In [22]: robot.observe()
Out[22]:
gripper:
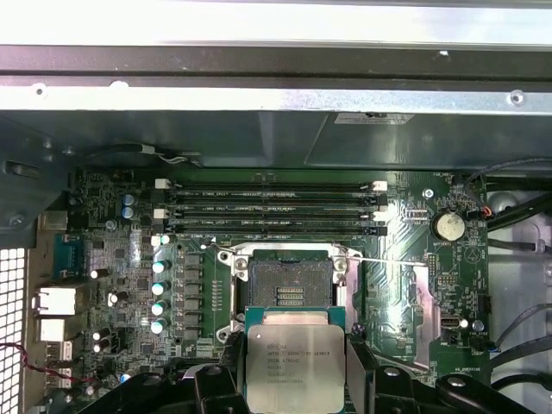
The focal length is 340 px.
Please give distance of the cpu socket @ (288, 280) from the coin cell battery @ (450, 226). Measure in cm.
~12.0 cm
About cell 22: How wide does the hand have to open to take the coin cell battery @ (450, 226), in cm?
~2.3 cm
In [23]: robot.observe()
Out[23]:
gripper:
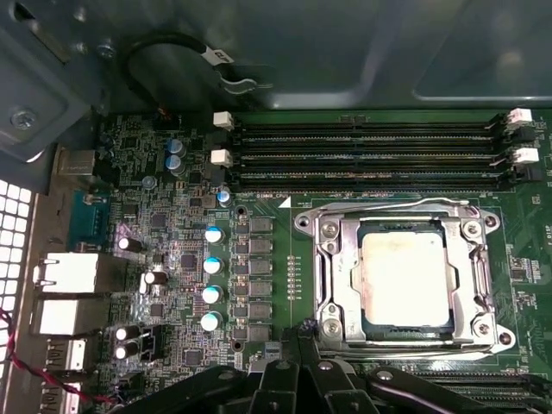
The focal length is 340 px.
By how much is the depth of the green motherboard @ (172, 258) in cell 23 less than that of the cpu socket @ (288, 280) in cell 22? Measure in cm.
6.6 cm
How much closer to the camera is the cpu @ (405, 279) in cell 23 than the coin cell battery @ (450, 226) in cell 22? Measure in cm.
8.0 cm
